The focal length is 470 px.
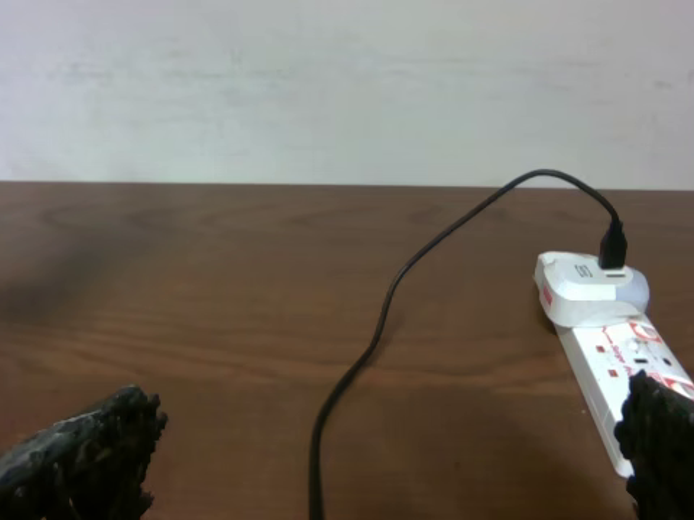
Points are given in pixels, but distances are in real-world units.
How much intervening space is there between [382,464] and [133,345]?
216mm

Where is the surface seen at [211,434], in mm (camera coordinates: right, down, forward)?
(-83, 107, 294)

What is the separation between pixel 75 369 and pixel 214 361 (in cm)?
10.0

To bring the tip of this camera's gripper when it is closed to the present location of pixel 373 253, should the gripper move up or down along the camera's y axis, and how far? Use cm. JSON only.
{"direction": "up", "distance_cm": 4.1}

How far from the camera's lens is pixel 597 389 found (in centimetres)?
28.4

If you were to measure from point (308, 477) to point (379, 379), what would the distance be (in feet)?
0.27

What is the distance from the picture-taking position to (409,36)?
0.52 m

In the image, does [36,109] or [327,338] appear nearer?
[327,338]

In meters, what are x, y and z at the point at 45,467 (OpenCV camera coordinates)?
(-0.043, 0.030, 0.070)

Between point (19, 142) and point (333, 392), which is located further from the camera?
point (19, 142)

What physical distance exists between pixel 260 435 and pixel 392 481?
0.281ft

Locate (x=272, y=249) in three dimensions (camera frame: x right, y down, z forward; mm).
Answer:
(-75, -11, 485)

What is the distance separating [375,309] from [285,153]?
30.1 centimetres

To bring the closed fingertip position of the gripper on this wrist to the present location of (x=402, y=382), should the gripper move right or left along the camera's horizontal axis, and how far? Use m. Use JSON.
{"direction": "right", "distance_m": 0.032}

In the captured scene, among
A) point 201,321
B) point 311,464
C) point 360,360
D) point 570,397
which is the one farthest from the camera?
point 201,321

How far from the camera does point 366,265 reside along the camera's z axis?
0.45 m

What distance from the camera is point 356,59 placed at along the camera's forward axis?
0.54 m

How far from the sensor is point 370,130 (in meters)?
0.58

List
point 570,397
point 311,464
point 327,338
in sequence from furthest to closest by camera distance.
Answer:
point 327,338
point 570,397
point 311,464

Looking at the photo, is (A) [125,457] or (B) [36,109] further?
(B) [36,109]

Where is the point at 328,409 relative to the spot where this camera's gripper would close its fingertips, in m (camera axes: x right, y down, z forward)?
(-0.017, 0.062, 0.208)

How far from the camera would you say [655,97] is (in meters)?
0.53

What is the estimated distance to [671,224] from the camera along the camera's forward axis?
49.1 cm

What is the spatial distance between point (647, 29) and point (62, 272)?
662 millimetres

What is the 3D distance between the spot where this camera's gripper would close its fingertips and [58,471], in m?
0.05

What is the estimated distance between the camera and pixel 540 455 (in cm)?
26.3

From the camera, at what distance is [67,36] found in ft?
1.84
